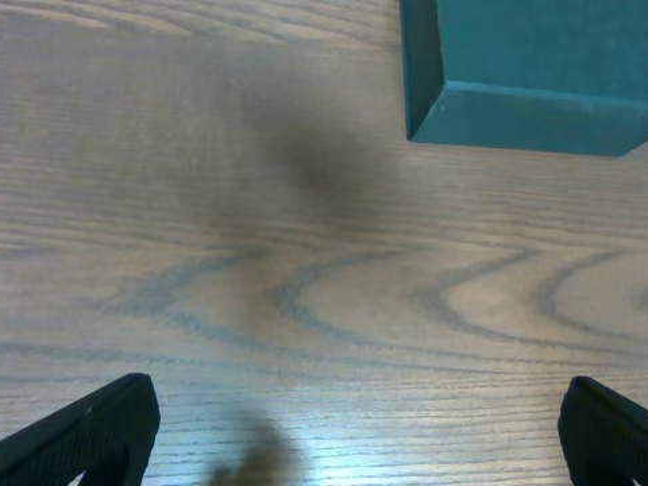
point (247, 203) depth from viewpoint	333 millimeters
direct distance point (66, 257)–point (408, 131)	271 millimeters
camera-to-point (505, 265) distance	344 millimeters
larger camera distance point (334, 421) or point (408, 131)	point (408, 131)
point (66, 257) range from camera	310 millimeters
